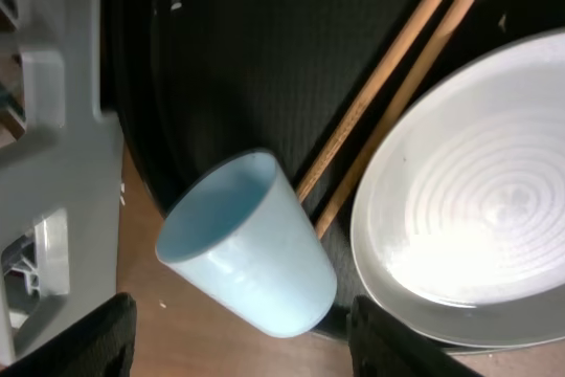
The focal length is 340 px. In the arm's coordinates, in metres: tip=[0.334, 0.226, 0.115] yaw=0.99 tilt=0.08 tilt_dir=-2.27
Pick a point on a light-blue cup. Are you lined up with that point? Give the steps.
Light-blue cup: at (248, 246)
Spot straight below the gripper: (249, 224)
Gap right in the image: about -0.001 m
Gap up in the image: about -0.010 m
Image right, in the arm's axes = (cos(yaw), sin(yaw)) = (cos(0.99), sin(0.99)) = (0.549, 0.836)
Image up, in the arm's axes = (-sin(yaw), cos(yaw)) = (-0.836, 0.549)
Move = gap right * image right + gap up * image up = -0.001 * (0.549, 0.836) + (-0.010) * (-0.836, 0.549) = (0.008, -0.006) m
Goal = tip + move = (0.334, 0.226) + (0.008, -0.006) = (0.342, 0.220) m
Distance to move = sqrt(0.008^2 + (-0.006)^2) = 0.010 m
Lined up (within 0.02 m)? 0.010 < 0.02, so yes
